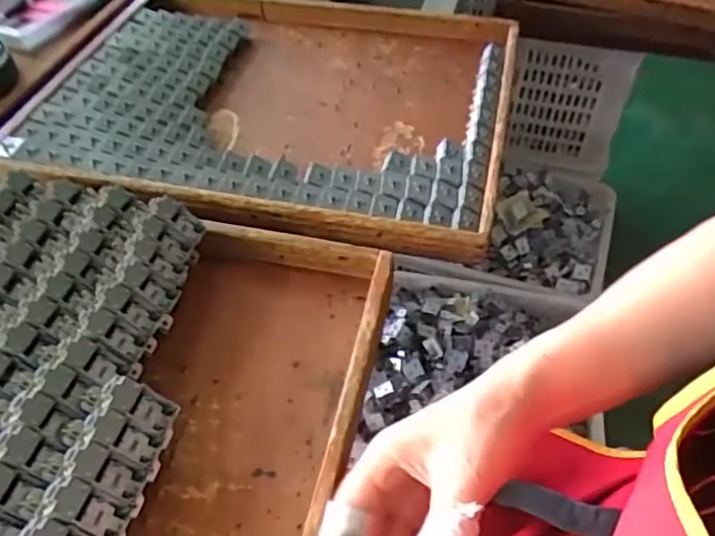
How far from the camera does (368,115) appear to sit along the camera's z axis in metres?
0.68

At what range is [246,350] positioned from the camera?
1.556 feet

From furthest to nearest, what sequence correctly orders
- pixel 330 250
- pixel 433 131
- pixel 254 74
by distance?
1. pixel 254 74
2. pixel 433 131
3. pixel 330 250

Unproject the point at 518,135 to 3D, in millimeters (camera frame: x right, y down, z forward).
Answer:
(363, -296, 1365)

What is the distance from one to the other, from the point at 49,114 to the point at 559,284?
884mm

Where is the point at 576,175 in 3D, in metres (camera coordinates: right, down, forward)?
(0.511, -0.216, 1.415)

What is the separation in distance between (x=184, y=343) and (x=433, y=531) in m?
0.27

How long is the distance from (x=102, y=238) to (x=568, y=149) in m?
1.17

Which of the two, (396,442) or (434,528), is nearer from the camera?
(434,528)

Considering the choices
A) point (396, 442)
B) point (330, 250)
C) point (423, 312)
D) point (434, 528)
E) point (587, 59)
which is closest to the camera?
point (434, 528)

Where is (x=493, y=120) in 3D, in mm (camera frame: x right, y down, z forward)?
(144, -155, 644)

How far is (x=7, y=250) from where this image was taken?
0.47m

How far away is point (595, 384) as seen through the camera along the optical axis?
346 mm

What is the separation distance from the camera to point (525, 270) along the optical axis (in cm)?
118.6

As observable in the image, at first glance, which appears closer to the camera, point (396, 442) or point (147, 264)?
point (396, 442)

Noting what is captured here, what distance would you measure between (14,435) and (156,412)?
8.2cm

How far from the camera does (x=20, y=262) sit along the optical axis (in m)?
0.46

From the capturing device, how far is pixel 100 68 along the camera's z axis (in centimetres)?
70.6

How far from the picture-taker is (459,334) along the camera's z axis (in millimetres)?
1047

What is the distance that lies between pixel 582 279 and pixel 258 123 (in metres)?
0.76

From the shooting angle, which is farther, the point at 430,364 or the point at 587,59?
the point at 587,59

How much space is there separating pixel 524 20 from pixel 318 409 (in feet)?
2.95

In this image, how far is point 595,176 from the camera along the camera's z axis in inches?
56.21
